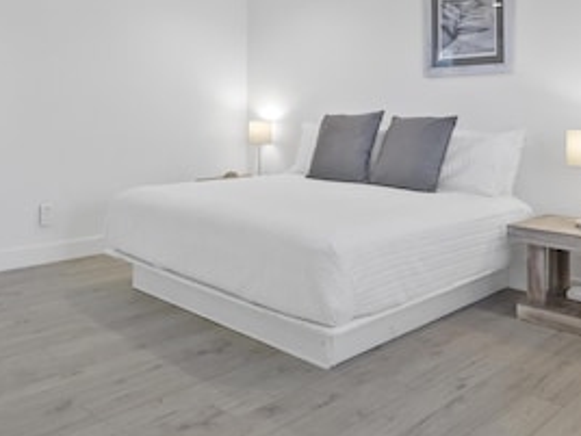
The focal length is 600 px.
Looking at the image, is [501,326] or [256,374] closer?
[256,374]

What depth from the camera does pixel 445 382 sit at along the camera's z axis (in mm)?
2756

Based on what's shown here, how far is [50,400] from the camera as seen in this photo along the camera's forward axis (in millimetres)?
2442

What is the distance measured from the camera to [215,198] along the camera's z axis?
11.2 ft

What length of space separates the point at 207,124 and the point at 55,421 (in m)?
3.54

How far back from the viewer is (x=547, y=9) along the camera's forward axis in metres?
3.87

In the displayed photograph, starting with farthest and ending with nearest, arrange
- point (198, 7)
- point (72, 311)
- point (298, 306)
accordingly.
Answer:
point (198, 7), point (72, 311), point (298, 306)

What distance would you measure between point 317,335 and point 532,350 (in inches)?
42.7

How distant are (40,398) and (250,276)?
103 cm

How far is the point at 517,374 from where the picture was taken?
287 centimetres

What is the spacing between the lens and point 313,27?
5.13 meters

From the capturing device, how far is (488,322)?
11.6 ft

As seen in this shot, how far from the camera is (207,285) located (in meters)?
3.16

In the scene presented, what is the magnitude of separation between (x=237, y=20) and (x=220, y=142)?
1189mm

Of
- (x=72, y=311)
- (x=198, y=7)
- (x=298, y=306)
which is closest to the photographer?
(x=298, y=306)

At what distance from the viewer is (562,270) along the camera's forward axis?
3791 mm

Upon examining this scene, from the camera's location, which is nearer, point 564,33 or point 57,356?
point 57,356

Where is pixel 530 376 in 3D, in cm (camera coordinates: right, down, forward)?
(102, 66, 286)

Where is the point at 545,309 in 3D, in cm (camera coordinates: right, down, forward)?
(134, 45, 348)

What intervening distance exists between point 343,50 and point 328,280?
2872 millimetres

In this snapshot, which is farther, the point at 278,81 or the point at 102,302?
the point at 278,81

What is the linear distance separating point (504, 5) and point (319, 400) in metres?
2.91

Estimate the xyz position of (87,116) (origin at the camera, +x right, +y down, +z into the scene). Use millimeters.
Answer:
(-1595, -805, 4500)
